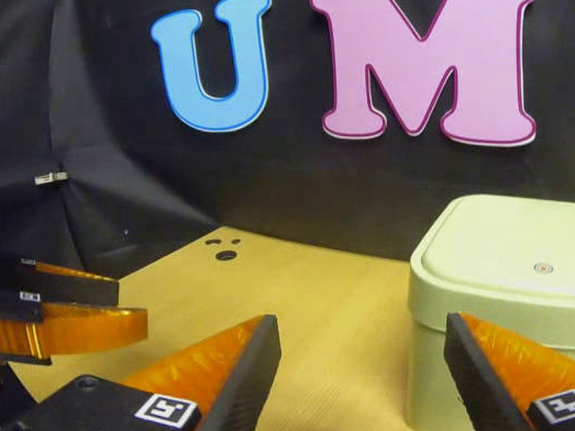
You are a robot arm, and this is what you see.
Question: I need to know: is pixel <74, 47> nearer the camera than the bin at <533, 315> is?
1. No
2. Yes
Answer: 1

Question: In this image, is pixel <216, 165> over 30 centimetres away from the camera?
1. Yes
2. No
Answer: 1

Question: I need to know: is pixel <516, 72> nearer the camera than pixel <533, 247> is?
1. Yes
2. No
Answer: 2

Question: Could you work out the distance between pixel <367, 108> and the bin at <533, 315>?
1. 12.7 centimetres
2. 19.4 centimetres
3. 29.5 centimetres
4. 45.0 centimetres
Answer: 4

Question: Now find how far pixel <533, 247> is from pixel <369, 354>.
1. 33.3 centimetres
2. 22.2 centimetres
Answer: 1

